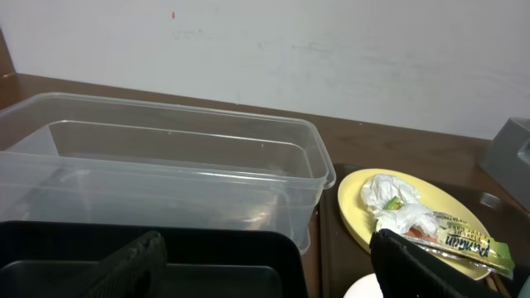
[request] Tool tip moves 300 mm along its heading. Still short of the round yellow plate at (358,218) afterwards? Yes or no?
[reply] No.
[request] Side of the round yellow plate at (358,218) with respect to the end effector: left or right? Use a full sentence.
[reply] For alignment with the round yellow plate at (358,218), the direction of travel is right.
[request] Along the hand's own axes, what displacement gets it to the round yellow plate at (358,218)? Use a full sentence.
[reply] It's 116 mm to the right, 157 mm down and 198 mm forward in the gripper's frame.
